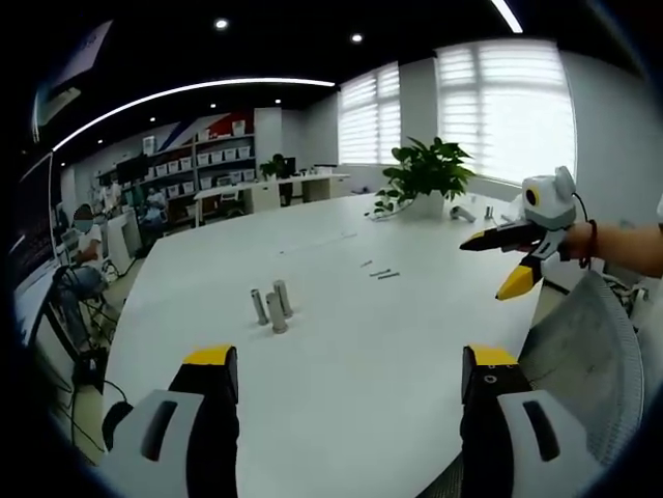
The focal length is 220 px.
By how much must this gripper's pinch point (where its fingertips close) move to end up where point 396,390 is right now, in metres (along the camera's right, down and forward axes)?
(0.055, 0.105, 0.103)

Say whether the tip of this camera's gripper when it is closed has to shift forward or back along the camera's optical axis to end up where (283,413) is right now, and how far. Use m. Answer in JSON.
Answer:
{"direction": "forward", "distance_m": 0.074}

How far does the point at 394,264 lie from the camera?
0.518m

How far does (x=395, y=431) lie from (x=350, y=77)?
4669 mm

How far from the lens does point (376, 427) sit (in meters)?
0.175

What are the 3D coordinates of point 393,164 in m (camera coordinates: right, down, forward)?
(0.711, -1.358, 3.129)

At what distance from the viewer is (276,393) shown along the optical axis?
0.701ft

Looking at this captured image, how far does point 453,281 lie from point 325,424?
1.247 feet

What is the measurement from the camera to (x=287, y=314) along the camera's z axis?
34.7 cm

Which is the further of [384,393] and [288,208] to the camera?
[288,208]

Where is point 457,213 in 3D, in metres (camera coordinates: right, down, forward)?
(0.501, -0.180, 0.894)

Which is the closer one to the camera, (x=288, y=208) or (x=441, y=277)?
(x=441, y=277)

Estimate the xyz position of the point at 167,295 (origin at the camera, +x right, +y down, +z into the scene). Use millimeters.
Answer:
(-425, 100, 383)

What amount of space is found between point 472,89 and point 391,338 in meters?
2.820

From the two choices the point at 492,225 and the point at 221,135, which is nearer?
the point at 492,225

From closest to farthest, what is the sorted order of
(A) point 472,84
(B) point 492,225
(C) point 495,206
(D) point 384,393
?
(D) point 384,393 → (B) point 492,225 → (C) point 495,206 → (A) point 472,84

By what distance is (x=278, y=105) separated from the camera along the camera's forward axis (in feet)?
14.687

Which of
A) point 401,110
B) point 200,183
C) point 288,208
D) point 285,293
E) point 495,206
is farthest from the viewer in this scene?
point 200,183

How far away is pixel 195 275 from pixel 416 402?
0.561 m

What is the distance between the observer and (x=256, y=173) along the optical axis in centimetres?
466.8

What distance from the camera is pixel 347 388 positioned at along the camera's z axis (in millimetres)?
225

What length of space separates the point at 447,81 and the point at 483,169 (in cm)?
124.4

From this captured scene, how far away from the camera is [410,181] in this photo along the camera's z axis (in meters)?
0.856

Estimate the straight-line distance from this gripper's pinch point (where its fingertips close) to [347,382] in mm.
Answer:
154

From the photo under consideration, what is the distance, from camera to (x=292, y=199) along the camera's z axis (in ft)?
14.160

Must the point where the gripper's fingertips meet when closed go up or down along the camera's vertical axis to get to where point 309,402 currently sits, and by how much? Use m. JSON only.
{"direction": "down", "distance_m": 0.112}

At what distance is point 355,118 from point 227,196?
302.0 cm
